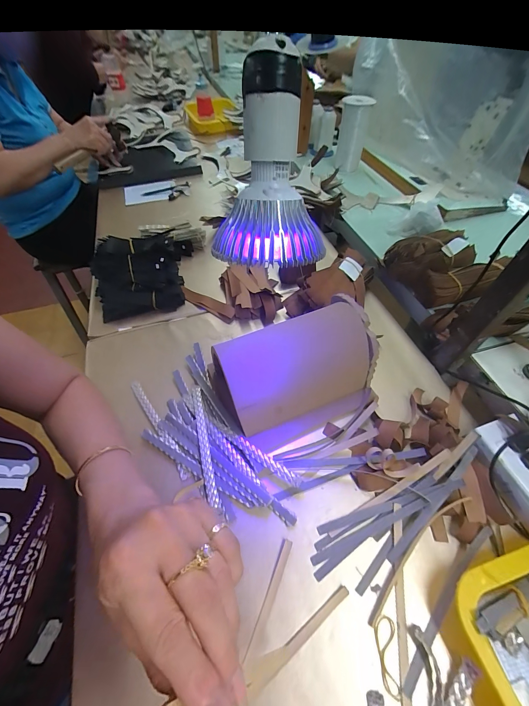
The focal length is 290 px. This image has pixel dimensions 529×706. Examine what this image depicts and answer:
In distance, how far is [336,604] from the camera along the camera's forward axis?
29.0cm

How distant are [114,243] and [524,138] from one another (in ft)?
2.95

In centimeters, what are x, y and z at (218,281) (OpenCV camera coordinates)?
(-9.2, -14.1, 57.0)

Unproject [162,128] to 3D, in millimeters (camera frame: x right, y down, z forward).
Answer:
(-362, -793, 1016)

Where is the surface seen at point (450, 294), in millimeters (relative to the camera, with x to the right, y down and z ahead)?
(290, -91, 447)

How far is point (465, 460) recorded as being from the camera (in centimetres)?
34.3

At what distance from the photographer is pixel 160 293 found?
0.53m

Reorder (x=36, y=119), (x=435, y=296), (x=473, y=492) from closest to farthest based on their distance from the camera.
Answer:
(x=473, y=492) → (x=435, y=296) → (x=36, y=119)

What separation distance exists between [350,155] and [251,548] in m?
0.90

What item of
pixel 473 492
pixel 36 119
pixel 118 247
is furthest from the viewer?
pixel 36 119

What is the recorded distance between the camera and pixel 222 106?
1.02 m

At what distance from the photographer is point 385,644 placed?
27.2 centimetres

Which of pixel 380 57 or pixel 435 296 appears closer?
pixel 435 296

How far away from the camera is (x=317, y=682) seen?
25.9 cm

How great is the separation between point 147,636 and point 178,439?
0.857ft

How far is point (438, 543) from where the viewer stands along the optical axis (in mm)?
322

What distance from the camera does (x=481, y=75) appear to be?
0.62m

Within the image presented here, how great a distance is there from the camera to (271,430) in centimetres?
38.3

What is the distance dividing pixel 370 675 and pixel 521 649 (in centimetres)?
14.3

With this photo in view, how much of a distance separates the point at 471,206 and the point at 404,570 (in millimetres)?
708

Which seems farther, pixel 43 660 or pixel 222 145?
pixel 222 145

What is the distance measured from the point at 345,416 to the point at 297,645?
9.60 inches

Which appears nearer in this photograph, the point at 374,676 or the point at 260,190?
the point at 260,190
